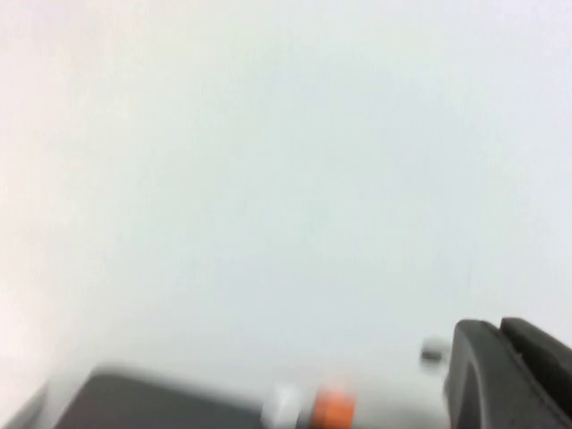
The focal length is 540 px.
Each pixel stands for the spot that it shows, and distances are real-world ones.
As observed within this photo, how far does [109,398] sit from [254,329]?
185mm

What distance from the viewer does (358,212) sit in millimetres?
647

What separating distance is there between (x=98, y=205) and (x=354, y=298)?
12.91 inches

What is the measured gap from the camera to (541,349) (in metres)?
0.095

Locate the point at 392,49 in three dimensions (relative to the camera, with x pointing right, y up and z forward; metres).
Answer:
(0.118, 0.183, 0.607)

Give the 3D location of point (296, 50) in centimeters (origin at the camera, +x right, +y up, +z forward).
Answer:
(1.2, 18.1, 60.3)

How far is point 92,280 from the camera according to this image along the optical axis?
2.145 feet

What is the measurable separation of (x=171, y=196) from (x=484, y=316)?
0.411 metres

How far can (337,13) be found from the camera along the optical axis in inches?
23.49

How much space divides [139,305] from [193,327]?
71 mm

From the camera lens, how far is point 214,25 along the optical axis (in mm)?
595

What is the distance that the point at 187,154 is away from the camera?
625mm

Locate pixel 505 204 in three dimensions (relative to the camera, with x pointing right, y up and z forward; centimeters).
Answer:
(25.9, 1.2, 64.7)

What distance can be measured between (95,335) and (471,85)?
0.533 meters

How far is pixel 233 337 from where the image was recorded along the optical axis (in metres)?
0.677

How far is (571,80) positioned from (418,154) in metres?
0.189

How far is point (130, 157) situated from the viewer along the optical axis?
0.623 m

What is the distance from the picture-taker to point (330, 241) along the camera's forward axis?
2.156ft
